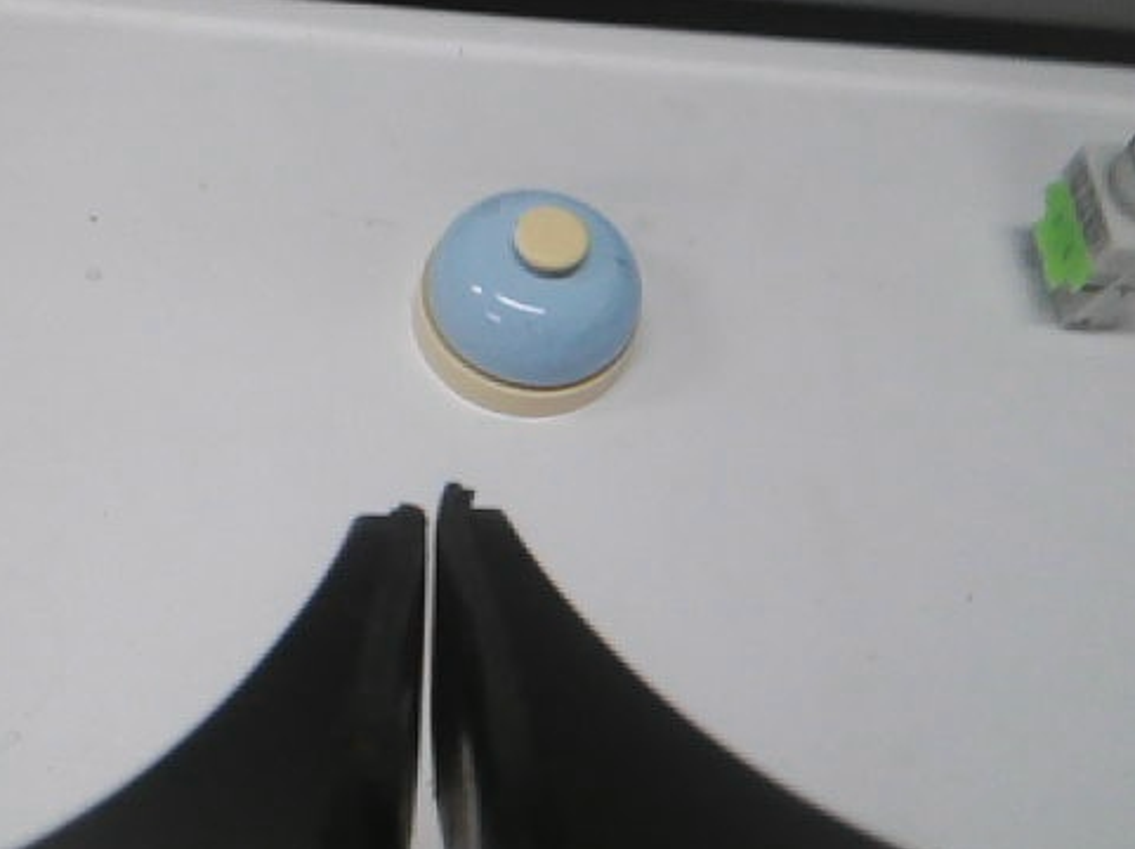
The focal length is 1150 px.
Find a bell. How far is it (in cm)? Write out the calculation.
Position in the image: (532, 300)
Opposite edges: (530, 189), (530, 413)
Apparent span = 413 − 189 = 224 px
Real span ≈ 6.1 cm
Distance from the camera = focal length × real span ÷ apparent span = 1150 × 6.1 ÷ 224 = 31.3 cm
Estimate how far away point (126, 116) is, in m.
0.36
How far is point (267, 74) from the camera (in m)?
0.37
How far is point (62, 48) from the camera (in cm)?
37.0
